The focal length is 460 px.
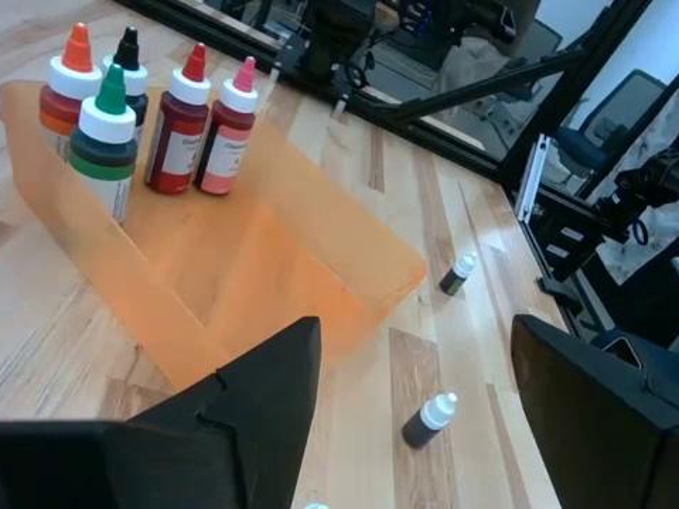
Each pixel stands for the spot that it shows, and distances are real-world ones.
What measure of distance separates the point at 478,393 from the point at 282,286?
184 mm

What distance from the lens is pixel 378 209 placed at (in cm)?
53.7

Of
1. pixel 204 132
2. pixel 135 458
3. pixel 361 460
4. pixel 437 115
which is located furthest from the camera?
pixel 437 115

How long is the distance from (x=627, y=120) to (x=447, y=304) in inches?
151.37

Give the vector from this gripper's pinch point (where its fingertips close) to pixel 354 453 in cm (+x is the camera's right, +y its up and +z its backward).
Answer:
(-1.0, -10.3, -17.4)

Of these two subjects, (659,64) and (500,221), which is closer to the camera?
(500,221)

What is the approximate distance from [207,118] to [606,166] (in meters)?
3.49

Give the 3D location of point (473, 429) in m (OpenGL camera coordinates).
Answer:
(0.101, -0.132, -0.337)

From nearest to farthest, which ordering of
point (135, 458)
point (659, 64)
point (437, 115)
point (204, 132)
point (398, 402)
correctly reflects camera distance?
1. point (135, 458)
2. point (398, 402)
3. point (204, 132)
4. point (437, 115)
5. point (659, 64)

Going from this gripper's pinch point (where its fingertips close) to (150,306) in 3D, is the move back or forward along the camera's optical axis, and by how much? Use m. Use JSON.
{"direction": "forward", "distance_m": 0.145}

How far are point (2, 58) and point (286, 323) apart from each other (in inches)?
14.80

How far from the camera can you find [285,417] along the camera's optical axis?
80 mm

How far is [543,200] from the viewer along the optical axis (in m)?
0.82

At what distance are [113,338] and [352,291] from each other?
0.19 metres

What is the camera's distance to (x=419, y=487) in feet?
0.92

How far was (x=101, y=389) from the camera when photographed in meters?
0.25

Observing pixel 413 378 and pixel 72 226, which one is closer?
pixel 72 226

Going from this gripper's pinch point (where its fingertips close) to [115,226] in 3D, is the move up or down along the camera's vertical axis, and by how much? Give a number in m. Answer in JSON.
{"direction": "up", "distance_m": 0.035}

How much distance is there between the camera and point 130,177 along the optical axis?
300mm

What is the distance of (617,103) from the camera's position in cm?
342.9

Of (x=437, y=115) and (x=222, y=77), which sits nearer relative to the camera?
(x=222, y=77)

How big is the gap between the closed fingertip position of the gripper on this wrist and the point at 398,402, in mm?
237

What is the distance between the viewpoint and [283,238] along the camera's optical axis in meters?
0.42

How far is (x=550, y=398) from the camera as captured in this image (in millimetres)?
82

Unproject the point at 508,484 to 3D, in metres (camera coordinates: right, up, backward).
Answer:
(0.119, -0.162, -0.310)

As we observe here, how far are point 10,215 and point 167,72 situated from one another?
0.33m

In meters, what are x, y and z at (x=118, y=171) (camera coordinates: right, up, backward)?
(-0.132, 0.050, -0.286)
